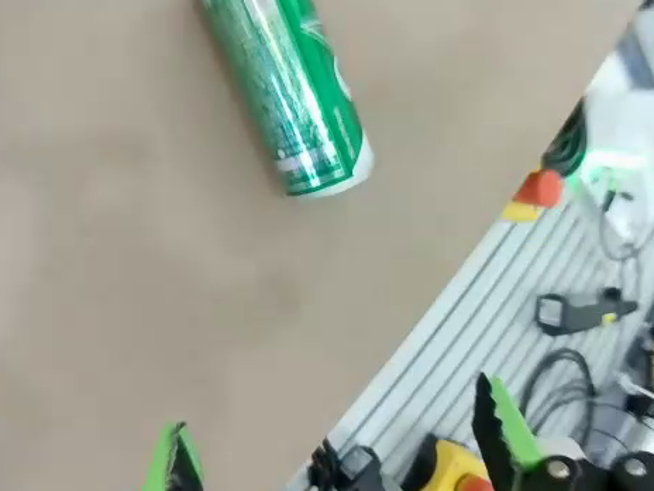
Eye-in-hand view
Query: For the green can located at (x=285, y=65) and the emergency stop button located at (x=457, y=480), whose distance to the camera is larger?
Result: The emergency stop button
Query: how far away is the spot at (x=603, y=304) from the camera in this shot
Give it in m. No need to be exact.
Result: 0.66 meters
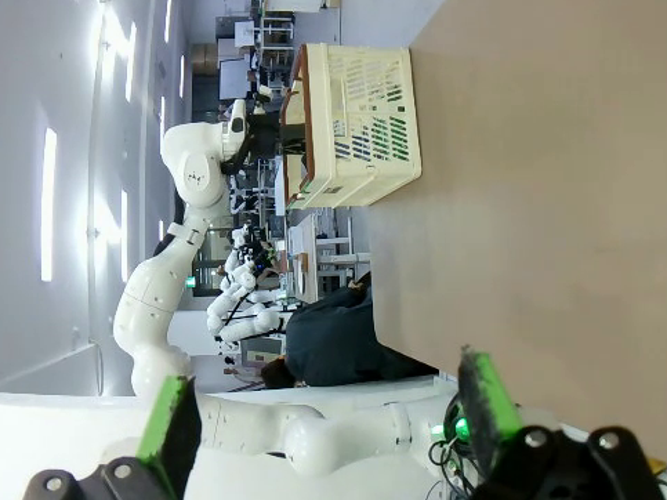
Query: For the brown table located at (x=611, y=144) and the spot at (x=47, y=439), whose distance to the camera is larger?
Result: The spot at (x=47, y=439)
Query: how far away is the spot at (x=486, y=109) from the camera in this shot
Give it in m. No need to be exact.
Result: 0.63 meters
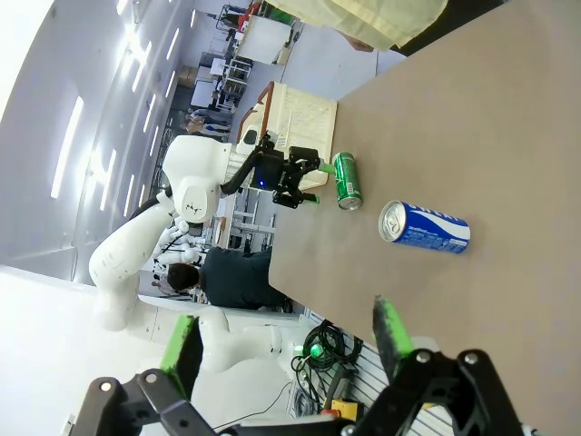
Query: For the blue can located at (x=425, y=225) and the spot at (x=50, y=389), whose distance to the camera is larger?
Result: The spot at (x=50, y=389)
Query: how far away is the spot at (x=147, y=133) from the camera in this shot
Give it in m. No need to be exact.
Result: 4.68 meters
